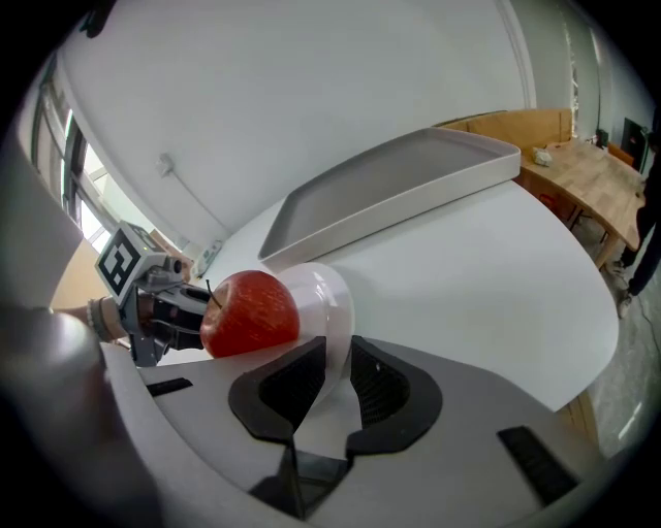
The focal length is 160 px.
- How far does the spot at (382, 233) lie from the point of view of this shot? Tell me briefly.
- 16.8cm, roughly.
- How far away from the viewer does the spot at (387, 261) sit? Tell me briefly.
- Approximately 14.3cm.
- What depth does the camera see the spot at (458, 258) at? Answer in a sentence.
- It's about 10.9cm away.
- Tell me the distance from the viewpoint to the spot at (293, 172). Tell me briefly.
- Somewhere near 59.0cm.
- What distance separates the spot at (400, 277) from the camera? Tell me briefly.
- Roughly 12.6cm.
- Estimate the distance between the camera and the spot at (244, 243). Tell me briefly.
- Approximately 43.7cm.
